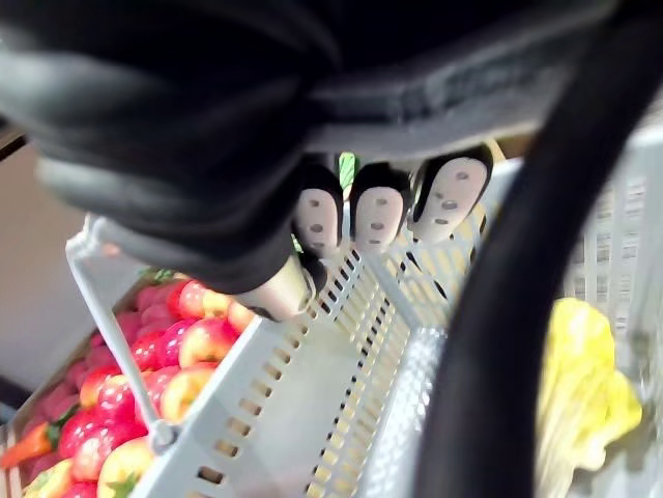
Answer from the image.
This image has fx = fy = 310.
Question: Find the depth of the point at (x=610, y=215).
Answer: Maybe 192 millimetres.

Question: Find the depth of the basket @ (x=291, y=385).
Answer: Maybe 242 millimetres.

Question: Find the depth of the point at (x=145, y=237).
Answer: Maybe 69 millimetres.

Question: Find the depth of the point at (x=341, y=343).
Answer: Maybe 302 millimetres.

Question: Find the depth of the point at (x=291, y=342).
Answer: Maybe 248 millimetres.

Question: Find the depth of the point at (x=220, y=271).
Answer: Maybe 78 millimetres.

